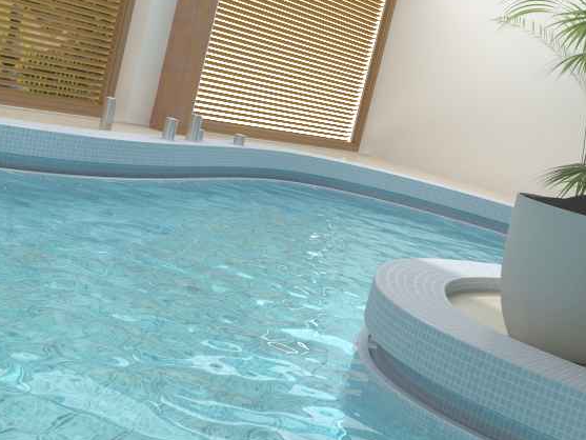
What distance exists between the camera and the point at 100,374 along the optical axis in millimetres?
3300

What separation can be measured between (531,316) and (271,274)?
1934mm

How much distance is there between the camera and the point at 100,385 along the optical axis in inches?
126

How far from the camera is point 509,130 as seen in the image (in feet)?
42.5

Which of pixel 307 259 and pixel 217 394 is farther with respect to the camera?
pixel 307 259

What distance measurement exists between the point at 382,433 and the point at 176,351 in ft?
2.94

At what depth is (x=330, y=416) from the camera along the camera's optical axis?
11.3 feet

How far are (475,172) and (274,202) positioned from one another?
5453mm

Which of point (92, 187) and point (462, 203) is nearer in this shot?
point (92, 187)

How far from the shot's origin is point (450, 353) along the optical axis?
145 inches

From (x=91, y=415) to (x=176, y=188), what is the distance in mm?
5085

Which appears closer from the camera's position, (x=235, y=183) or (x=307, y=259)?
(x=307, y=259)

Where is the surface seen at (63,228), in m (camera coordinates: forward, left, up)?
(5.40, 1.33, -0.05)

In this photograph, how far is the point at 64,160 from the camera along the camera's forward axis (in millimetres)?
7263

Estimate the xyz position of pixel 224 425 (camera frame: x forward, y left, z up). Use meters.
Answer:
(3.12, 0.23, -0.68)

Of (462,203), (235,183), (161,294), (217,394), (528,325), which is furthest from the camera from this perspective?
(462,203)

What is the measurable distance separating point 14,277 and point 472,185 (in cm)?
985

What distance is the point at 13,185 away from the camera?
6.30 metres

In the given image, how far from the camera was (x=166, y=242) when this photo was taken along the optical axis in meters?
5.72

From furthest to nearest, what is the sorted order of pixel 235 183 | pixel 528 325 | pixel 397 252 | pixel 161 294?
pixel 235 183, pixel 397 252, pixel 161 294, pixel 528 325

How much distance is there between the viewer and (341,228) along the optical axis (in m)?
8.00

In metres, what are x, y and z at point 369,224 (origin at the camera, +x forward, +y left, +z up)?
(8.67, -0.71, -0.04)

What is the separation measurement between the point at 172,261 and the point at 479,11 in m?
9.20
